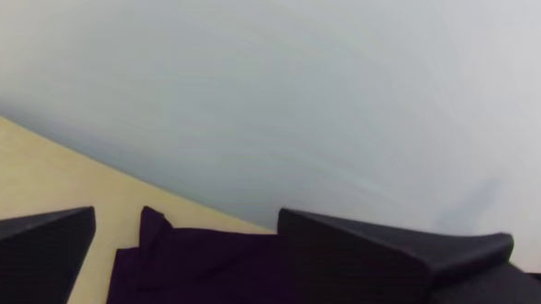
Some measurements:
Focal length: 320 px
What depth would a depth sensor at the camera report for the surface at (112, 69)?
29.2 cm.
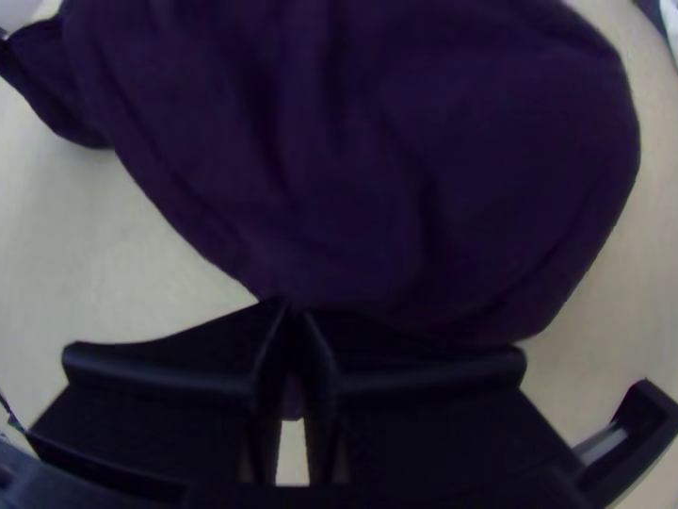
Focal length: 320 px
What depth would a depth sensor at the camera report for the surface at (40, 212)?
19.8 cm.
